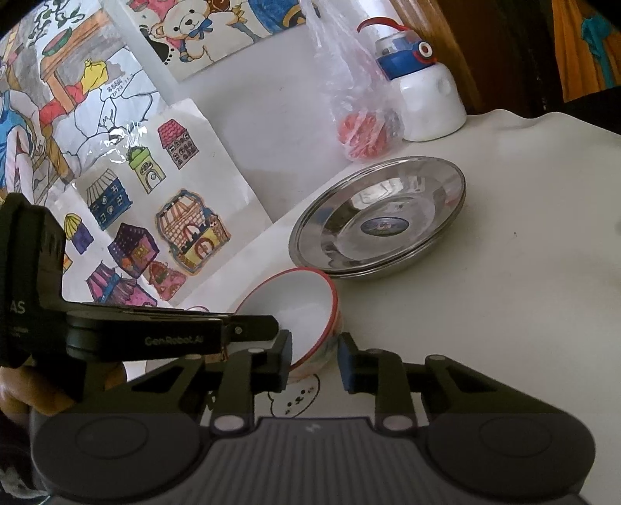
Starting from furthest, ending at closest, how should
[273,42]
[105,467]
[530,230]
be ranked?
1. [273,42]
2. [530,230]
3. [105,467]

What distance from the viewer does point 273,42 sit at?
311mm

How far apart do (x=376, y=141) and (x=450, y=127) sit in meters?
0.107

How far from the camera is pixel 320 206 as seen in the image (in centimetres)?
29.6

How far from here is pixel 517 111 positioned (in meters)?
0.392

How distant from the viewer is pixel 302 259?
0.236 meters

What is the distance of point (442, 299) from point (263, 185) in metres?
0.295

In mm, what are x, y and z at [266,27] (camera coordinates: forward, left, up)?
(296, 68, 345)

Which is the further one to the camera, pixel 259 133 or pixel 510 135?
pixel 259 133

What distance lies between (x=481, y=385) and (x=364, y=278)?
0.156m

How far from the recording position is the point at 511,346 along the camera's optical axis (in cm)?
12.3

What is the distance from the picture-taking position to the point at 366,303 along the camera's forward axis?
8.09 inches

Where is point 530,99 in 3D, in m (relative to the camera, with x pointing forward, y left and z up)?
(0.395, -0.459, 0.361)

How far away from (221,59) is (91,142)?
0.200 m

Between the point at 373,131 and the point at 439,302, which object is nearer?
the point at 439,302

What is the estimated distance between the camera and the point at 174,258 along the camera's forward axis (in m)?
0.356

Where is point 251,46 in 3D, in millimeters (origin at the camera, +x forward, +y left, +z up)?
(301, 86, 308)

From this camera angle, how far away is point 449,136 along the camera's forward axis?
1.077ft

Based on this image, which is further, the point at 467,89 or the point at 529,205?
the point at 467,89

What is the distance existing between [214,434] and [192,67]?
15.68 inches

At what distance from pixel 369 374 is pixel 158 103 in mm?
375

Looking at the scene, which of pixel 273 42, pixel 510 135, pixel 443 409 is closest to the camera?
pixel 443 409

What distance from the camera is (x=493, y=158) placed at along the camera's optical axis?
24.5cm
